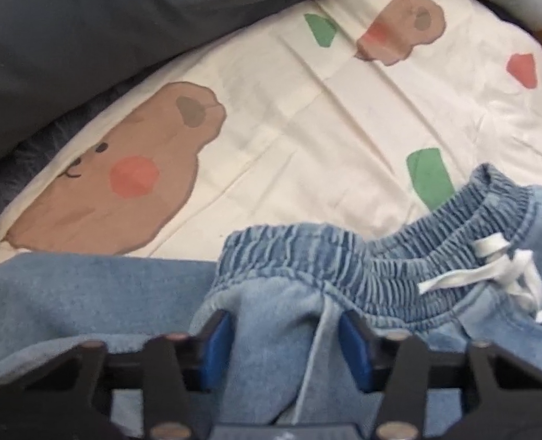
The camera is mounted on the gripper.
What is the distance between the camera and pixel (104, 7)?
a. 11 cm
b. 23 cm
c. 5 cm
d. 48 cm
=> b.
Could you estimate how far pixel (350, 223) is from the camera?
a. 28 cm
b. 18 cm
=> a.
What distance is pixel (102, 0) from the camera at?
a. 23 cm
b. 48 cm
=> a.
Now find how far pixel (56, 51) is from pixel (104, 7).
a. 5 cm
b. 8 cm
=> a.
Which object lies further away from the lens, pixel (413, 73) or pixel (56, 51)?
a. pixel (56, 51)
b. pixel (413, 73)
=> b.
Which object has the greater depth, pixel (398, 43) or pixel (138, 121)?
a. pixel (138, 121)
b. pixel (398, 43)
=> b.
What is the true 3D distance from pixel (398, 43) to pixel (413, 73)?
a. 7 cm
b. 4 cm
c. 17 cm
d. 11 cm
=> b.
